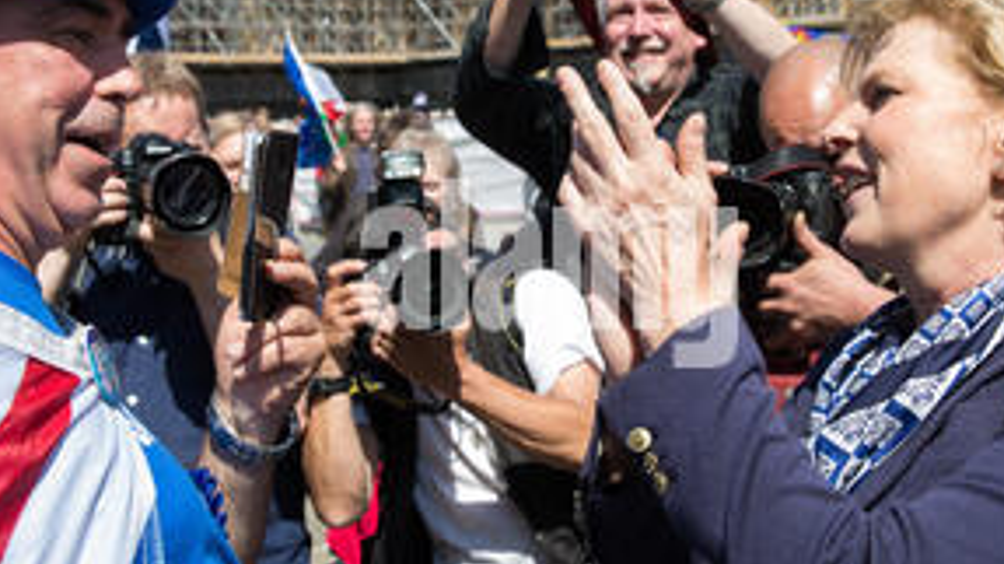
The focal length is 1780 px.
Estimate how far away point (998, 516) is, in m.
1.200
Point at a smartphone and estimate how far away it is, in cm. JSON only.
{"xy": [260, 222], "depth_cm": 159.3}
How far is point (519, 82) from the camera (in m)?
2.150
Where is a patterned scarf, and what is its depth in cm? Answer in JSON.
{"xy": [851, 460], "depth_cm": 136.3}
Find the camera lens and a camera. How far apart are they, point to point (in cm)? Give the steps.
Camera lens: pixel (757, 218), depth ~ 144.5 cm
Camera: pixel (411, 250), depth ~ 191.2 cm
Gap across the image ~ 31.8 cm
Depth gap = 191.2 - 144.5 = 46.7 cm
Straight-line distance = sqrt(gap across the image**2 + depth gap**2) = sqrt(31.8**2 + 46.7**2) = 56.5 cm
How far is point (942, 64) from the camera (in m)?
1.392
